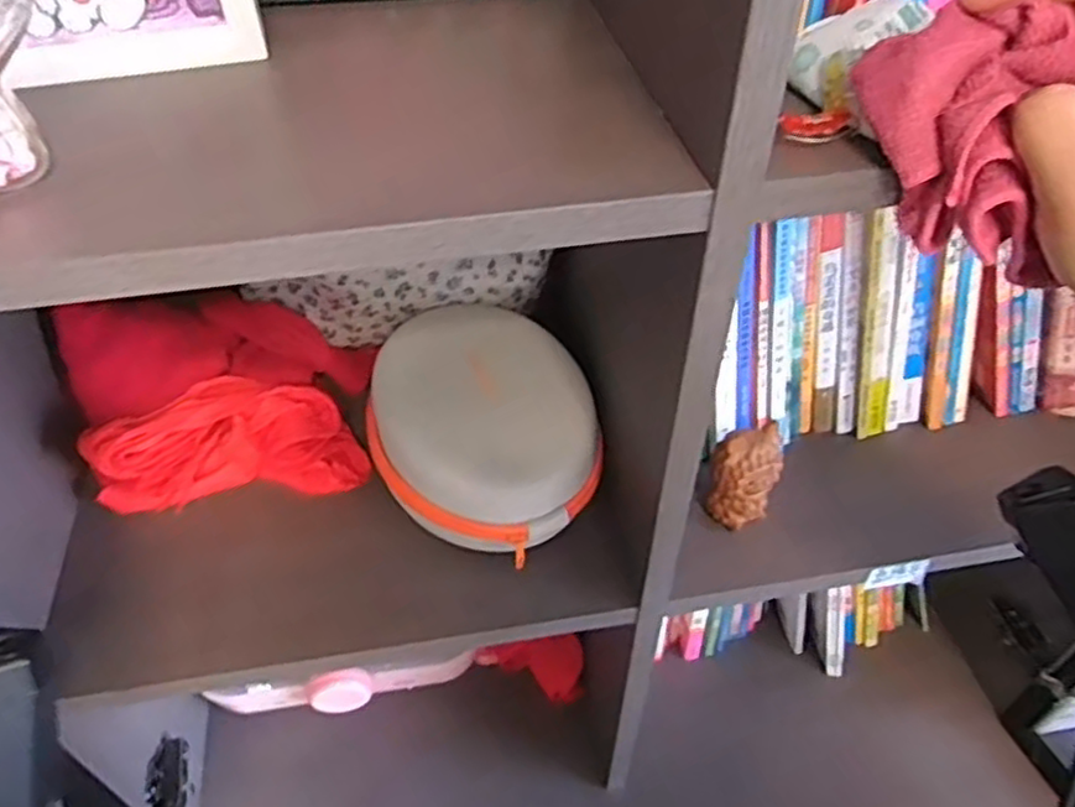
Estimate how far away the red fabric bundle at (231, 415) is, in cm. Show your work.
Endpoints: (62, 378), (377, 351)
Physical size ≈ 22.5 cm
Apparent size = √((377 − 62)² + (378 − 351)²) = 316 px
Focal length ≈ 800 px
Distance from the camera = focal length × physical size ÷ apparent size = 800 × 22.5 ÷ 316 = 57.0 cm
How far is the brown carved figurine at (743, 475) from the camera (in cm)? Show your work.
Endpoints: (751, 429), (736, 530)
Physical size ≈ 6.8 cm
Apparent size = √((751 − 736)² + (530 − 429)²) = 102 px
Distance from the camera = focal length × physical size ÷ apparent size = 800 × 6.8 ÷ 102 = 53.3 cm
